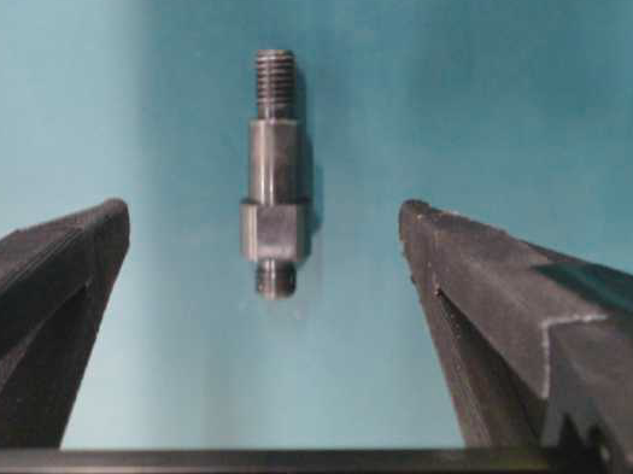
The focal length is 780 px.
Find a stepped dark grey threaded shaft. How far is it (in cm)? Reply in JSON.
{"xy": [274, 173], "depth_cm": 20.8}
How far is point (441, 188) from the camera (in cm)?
22.3
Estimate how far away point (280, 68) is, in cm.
20.7
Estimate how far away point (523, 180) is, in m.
0.224
